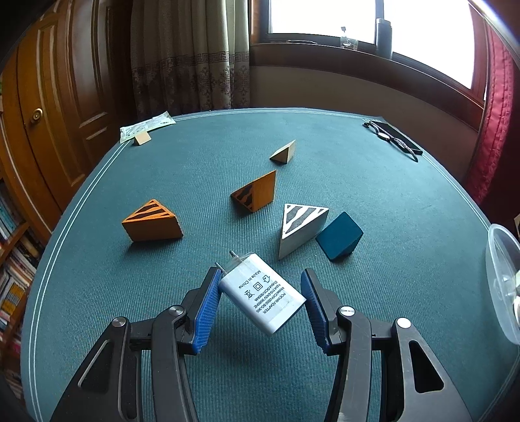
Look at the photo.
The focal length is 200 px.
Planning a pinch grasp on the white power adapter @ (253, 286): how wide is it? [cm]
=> 2.8 centimeters
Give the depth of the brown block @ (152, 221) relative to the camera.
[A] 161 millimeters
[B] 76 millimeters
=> A
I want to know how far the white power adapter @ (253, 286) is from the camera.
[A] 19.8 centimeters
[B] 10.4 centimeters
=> B
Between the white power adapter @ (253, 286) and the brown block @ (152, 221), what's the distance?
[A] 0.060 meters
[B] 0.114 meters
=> B
